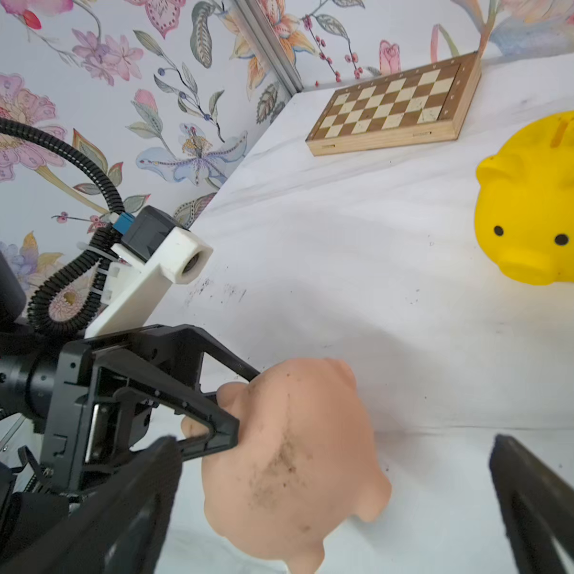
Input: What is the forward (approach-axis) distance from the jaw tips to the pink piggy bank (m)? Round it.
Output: 0.05 meters.
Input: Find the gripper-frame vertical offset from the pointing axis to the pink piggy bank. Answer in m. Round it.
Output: 0.08 meters down.
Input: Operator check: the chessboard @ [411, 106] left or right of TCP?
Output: Right.
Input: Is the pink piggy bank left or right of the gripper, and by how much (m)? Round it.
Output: 0.02 meters left.
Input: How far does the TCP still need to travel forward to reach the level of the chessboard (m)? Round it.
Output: 0.42 meters.
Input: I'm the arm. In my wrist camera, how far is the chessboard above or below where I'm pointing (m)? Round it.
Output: 0.08 meters up.
